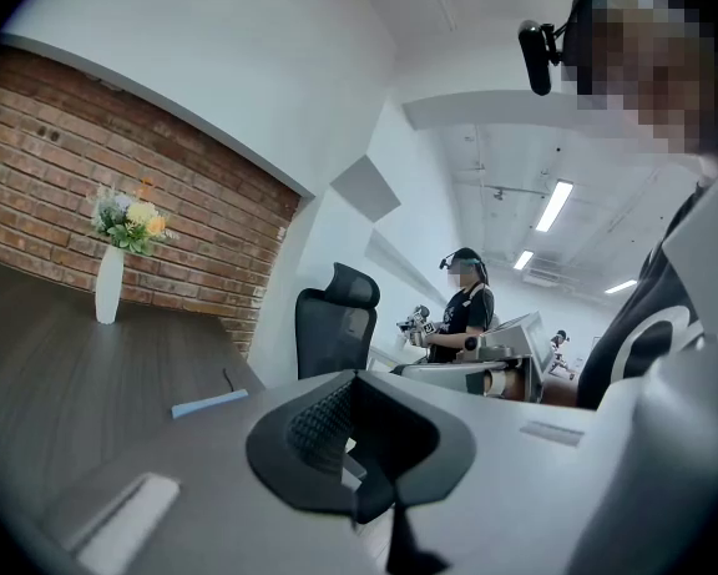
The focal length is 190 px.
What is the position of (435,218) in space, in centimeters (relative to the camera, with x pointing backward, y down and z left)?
(-213.2, -82.9, -93.3)

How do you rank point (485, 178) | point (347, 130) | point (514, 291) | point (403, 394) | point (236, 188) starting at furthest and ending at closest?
point (514, 291) > point (485, 178) > point (347, 130) > point (236, 188) > point (403, 394)

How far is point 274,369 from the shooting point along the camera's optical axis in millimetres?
772

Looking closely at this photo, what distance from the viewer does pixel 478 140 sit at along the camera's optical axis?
5.241 ft

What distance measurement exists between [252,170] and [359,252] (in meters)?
0.673

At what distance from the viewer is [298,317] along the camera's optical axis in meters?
0.656

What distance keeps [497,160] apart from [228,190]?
2.853 metres

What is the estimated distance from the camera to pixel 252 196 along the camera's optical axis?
68.9cm

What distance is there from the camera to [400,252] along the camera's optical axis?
157.1 cm

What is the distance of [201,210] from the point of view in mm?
546

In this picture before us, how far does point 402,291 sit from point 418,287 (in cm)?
53.3

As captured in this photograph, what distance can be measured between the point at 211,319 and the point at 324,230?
0.616 m

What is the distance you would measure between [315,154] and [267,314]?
770 millimetres

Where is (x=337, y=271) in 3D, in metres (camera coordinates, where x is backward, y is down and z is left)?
(-0.756, -0.066, 0.088)

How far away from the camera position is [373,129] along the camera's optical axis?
2.261 feet

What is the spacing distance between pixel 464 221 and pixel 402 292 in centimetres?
243.4

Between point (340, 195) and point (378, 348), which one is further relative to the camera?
point (378, 348)

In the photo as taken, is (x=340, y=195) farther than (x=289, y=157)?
Yes

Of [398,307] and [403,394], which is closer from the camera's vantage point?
[403,394]

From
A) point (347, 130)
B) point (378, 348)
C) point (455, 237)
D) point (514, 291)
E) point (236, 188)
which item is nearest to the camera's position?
point (236, 188)

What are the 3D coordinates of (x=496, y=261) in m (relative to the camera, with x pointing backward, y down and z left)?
(-4.605, -0.716, -3.841)

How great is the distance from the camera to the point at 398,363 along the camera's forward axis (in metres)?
1.040

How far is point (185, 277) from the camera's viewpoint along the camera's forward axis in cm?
55.8
